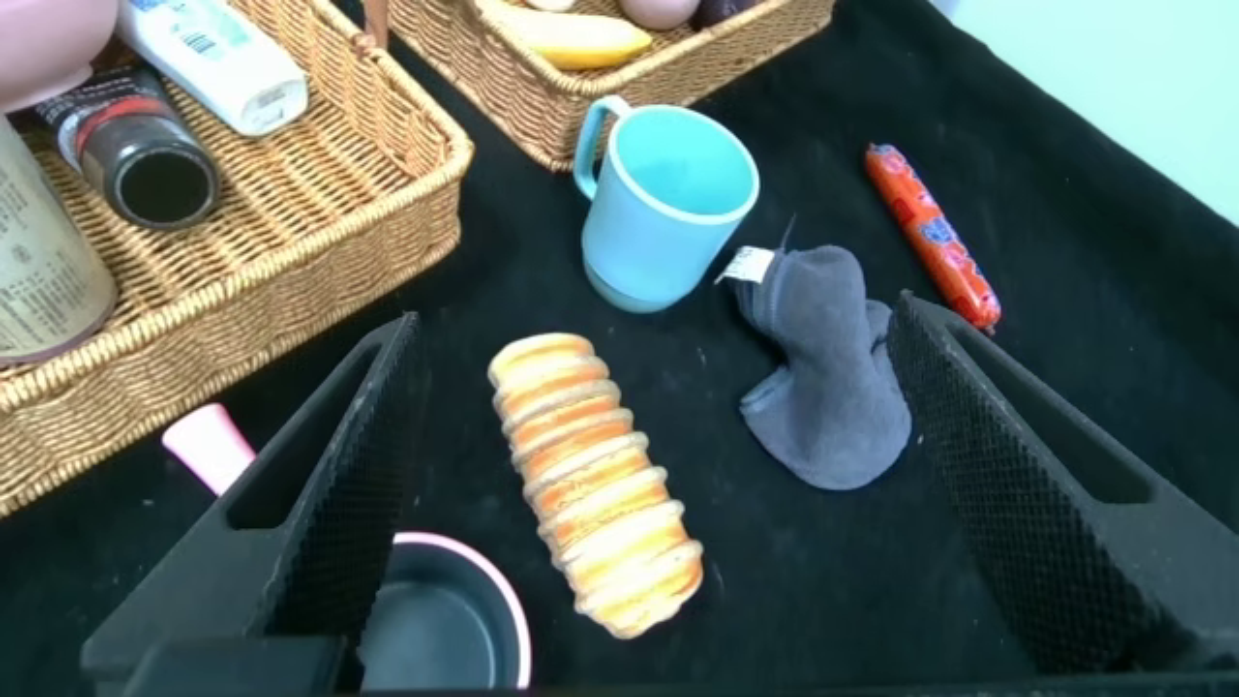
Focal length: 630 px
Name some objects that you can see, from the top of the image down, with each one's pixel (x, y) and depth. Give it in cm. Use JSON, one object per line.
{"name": "yellow banana", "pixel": [568, 41], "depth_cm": 43.2}
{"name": "white bottle", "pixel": [210, 49], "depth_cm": 33.6}
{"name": "wicker basket", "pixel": [539, 105], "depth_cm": 38.8}
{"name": "light blue mug", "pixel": [674, 184], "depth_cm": 35.6}
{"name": "wicker basket", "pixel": [320, 217], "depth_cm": 34.4}
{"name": "red sausage", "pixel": [922, 221], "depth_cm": 45.4}
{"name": "gray cloth", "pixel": [837, 415], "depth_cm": 33.5}
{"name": "bread roll", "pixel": [608, 517], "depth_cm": 27.1}
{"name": "pink frying pan", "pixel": [444, 616], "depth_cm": 26.4}

